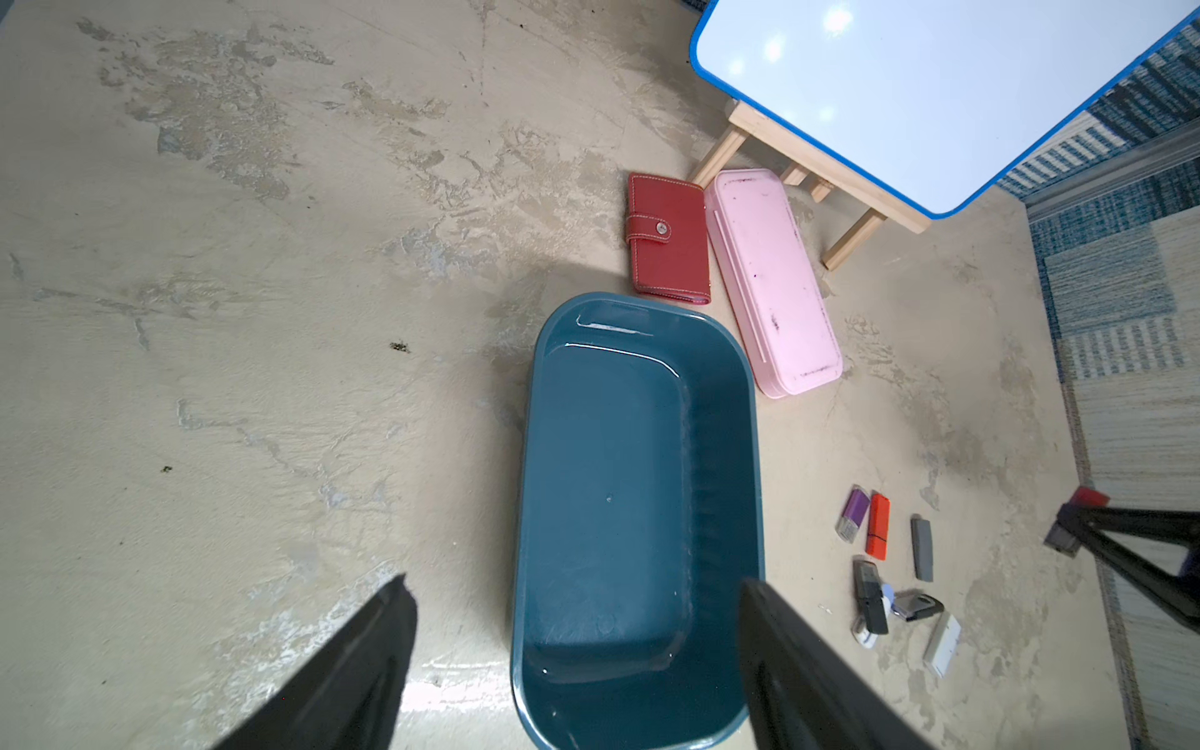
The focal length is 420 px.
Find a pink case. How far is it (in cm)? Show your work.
Position in the image: (794, 352)
Opposite edges: (732, 171), (806, 390)
Size in pixels = √((806 − 732)² + (390 − 171)²) = 231 px
Actual size ≈ 19.8 cm
Distance from the camera = focal length × actual size / size in pixels = 420 × 19.8 / 231 = 36.0 cm
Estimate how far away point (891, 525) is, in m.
0.417
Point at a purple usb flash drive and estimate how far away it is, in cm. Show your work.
Position in the image: (856, 506)
Opposite edges: (842, 538), (863, 493)
Size in pixels = √((863 − 842)² + (538 − 493)²) = 50 px
Actual size ≈ 4.8 cm
Distance from the camera = focal length × actual size / size in pixels = 420 × 4.8 / 50 = 40.3 cm
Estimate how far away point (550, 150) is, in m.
0.359
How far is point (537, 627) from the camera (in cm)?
27.1
